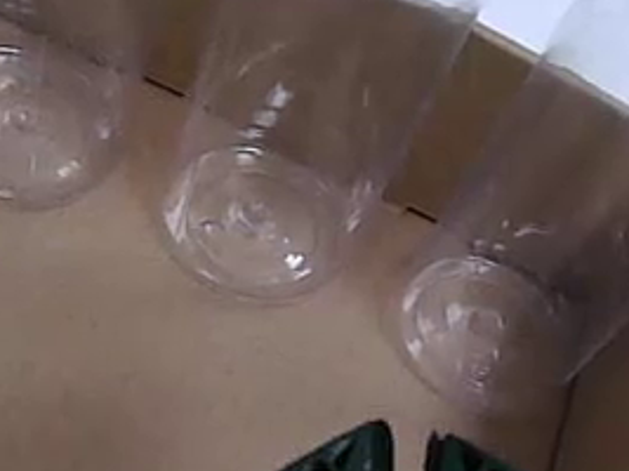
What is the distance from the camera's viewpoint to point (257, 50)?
0.637 feet

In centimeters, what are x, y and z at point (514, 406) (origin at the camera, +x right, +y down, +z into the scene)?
(4.5, 3.9, 23.6)

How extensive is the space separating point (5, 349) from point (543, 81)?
115 mm

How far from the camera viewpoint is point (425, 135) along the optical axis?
0.25 meters

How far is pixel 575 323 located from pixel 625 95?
6.4cm

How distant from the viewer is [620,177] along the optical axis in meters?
0.18

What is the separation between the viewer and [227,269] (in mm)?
233

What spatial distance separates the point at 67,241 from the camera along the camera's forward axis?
23.6cm

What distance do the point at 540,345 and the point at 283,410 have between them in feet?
0.19

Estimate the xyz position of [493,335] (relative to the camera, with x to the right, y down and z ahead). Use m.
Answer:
(0.039, 0.022, 0.229)

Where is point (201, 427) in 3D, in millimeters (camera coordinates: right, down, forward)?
(-23, 39, 216)

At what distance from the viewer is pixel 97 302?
228 mm

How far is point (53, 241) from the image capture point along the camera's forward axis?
0.770ft

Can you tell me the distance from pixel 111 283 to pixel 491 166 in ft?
0.28

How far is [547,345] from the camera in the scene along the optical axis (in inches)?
8.92

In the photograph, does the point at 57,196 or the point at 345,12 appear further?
the point at 57,196

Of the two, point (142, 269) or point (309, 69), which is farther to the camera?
point (142, 269)

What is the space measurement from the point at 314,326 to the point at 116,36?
0.07 metres

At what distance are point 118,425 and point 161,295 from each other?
33mm

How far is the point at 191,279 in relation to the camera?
0.779 feet
